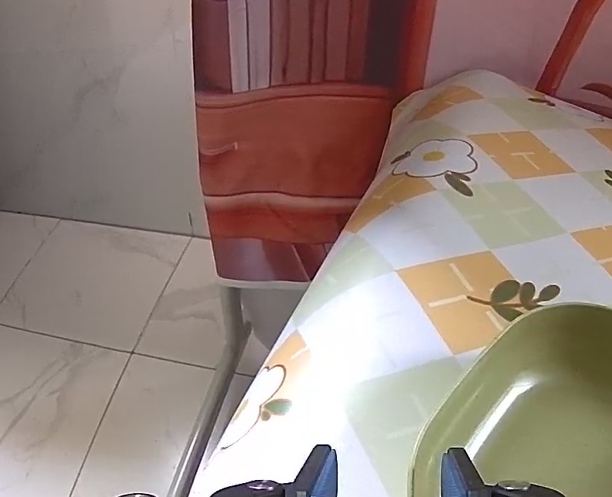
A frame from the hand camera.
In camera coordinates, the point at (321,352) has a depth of 0.247 metres.
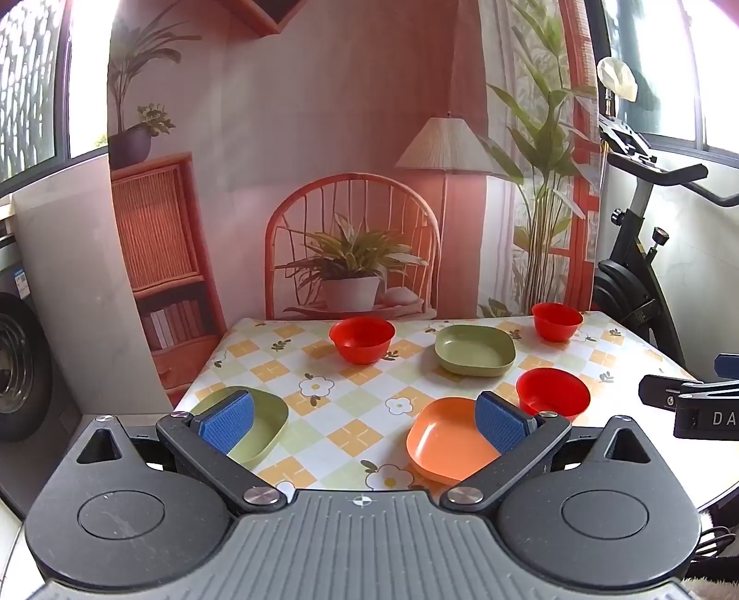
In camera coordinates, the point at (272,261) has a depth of 0.771 metres.
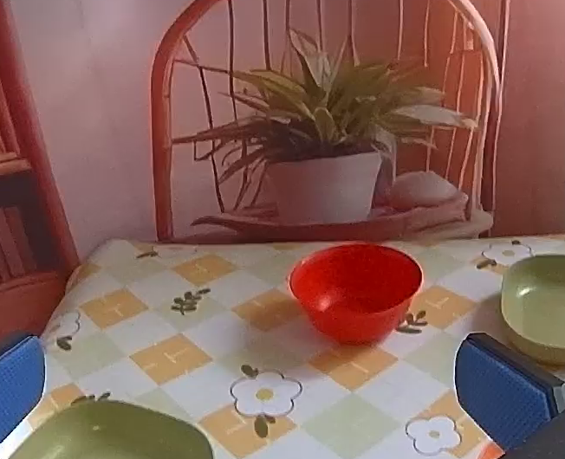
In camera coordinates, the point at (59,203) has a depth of 0.768 metres.
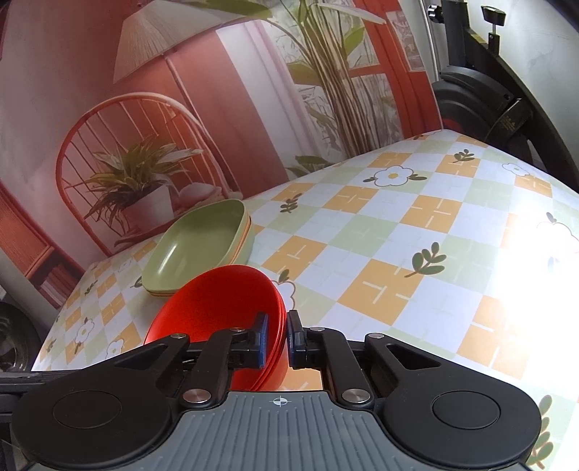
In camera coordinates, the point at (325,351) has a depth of 0.086 metres.
